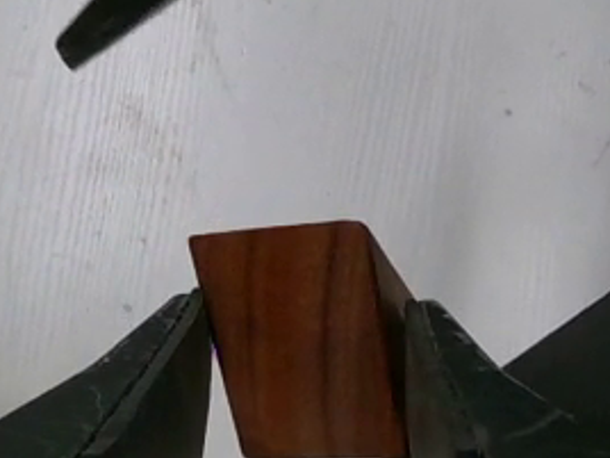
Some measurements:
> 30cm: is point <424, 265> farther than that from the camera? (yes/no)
yes
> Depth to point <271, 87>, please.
44.4cm
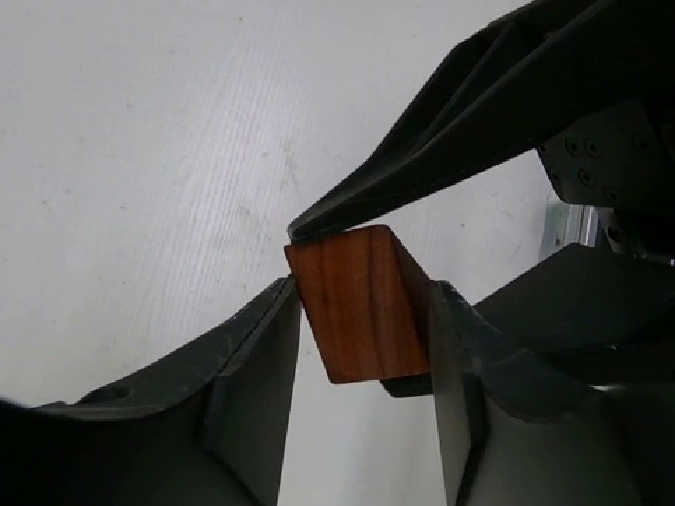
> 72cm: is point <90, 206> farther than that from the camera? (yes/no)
no
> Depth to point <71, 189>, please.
45.2cm
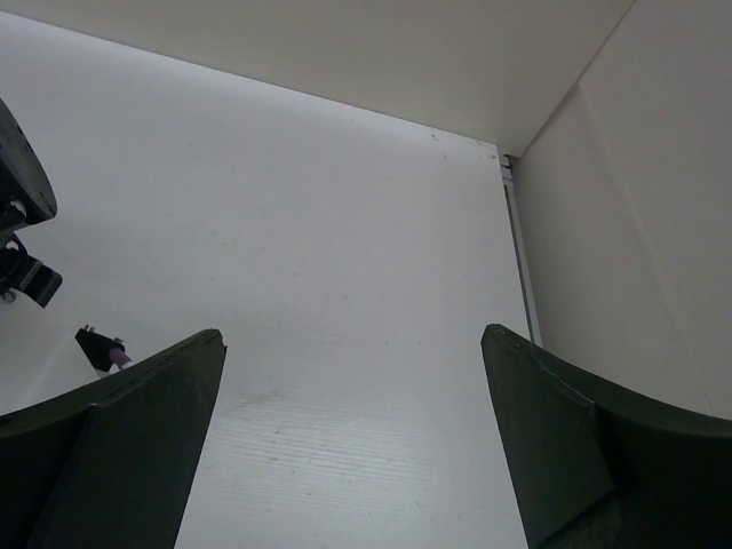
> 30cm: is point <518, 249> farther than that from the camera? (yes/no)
yes
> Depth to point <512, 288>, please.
56.9cm
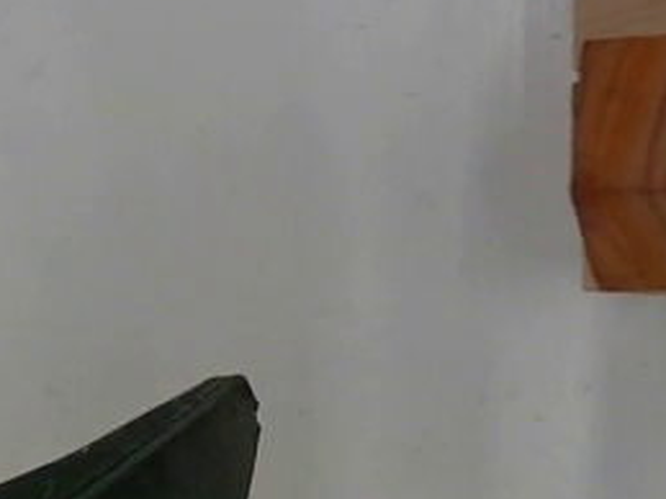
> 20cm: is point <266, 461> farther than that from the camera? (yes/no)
yes
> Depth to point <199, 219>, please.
35.9cm
